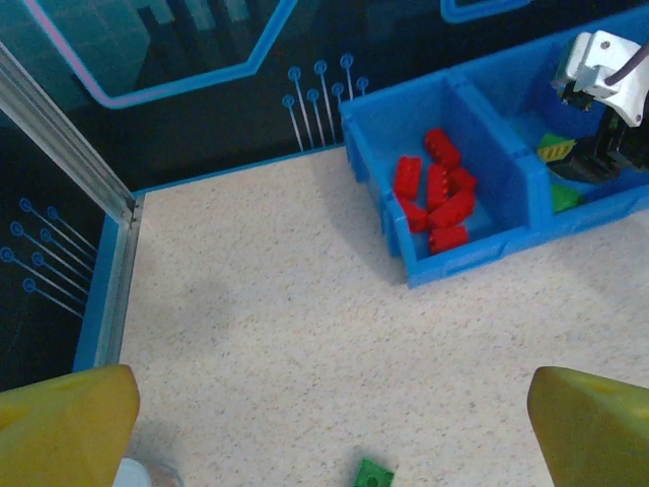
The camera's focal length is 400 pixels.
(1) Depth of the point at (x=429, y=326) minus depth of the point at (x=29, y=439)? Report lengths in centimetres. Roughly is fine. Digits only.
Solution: 38
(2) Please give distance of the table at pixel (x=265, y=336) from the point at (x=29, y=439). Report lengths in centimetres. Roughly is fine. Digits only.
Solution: 41
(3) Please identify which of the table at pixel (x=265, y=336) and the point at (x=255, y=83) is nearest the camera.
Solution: table at pixel (x=265, y=336)
